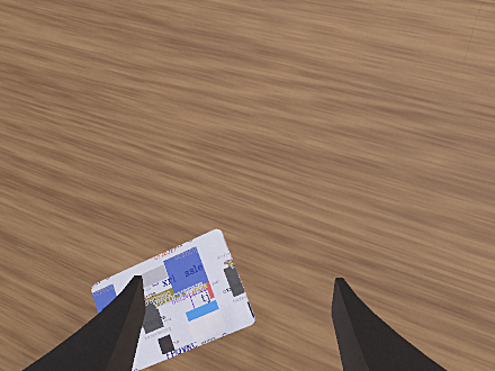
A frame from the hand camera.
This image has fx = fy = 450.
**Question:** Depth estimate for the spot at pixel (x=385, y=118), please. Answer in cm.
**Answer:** Maybe 23.9 cm.

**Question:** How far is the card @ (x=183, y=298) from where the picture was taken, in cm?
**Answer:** It's about 25.0 cm away.

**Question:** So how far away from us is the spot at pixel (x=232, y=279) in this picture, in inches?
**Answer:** About 9.6 in from the camera.

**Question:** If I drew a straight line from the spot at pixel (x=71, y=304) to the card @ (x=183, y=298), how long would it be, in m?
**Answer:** Looks like 0.072 m.

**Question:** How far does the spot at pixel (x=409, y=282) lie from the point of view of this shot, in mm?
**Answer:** I'd estimate 224 mm.

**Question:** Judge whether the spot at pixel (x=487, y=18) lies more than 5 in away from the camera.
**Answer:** yes

